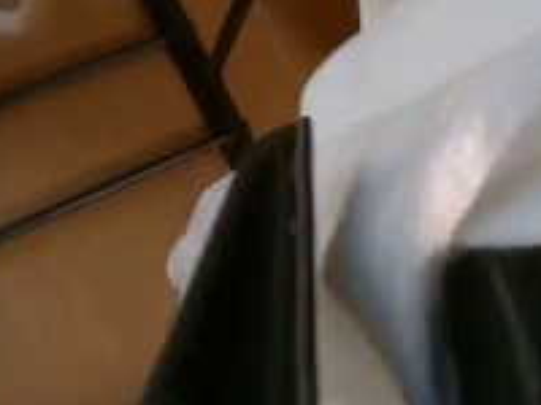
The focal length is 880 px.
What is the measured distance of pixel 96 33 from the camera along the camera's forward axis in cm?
125.1

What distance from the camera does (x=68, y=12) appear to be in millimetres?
1248

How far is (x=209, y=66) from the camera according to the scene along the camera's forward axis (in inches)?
47.35

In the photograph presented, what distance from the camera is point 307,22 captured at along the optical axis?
134.9 centimetres

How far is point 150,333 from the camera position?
1.150 m

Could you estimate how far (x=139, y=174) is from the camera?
1197 millimetres
